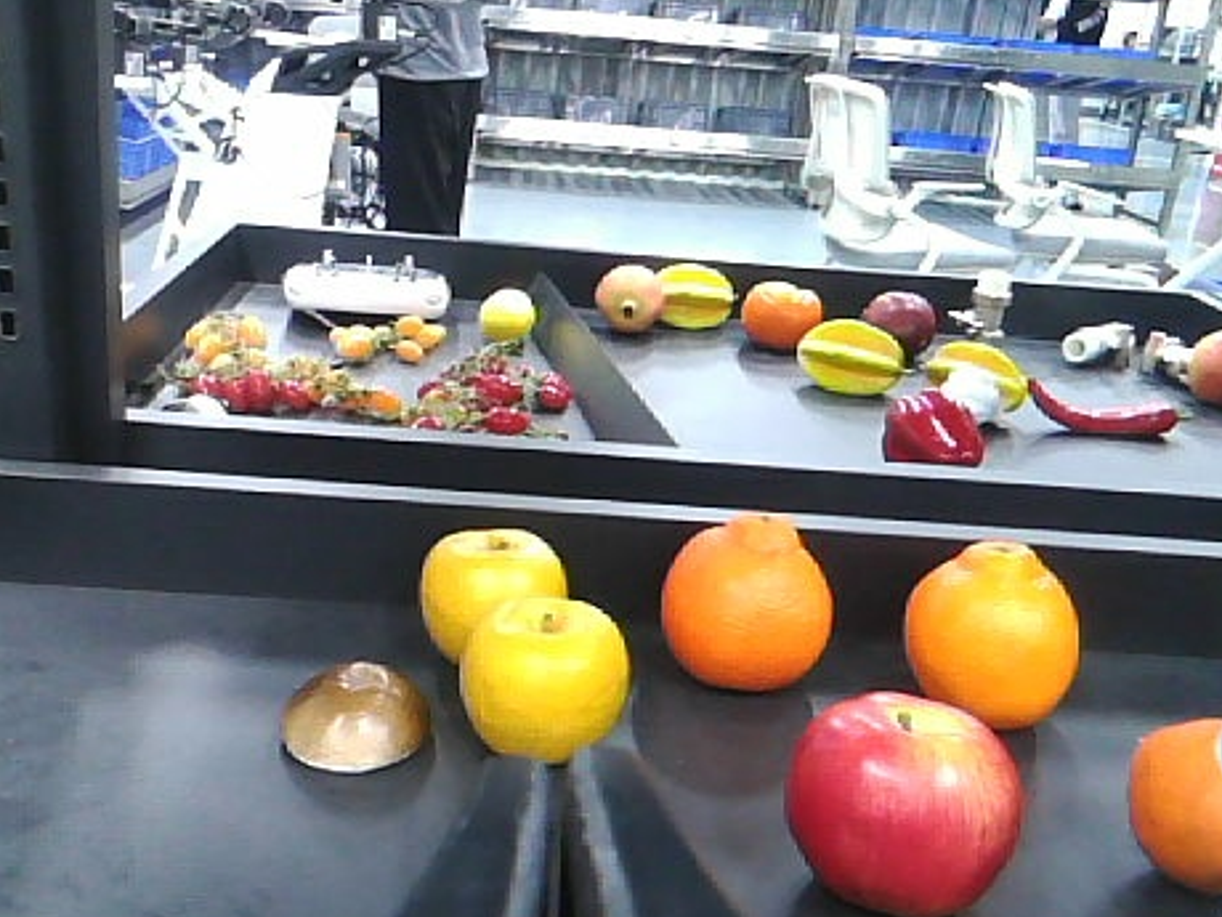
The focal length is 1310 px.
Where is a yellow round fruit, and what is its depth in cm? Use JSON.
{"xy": [545, 663], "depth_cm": 62.4}
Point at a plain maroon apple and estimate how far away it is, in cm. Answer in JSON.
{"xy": [904, 801], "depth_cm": 52.8}
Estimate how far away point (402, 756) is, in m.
0.637
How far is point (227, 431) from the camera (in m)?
0.874
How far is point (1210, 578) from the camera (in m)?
0.819
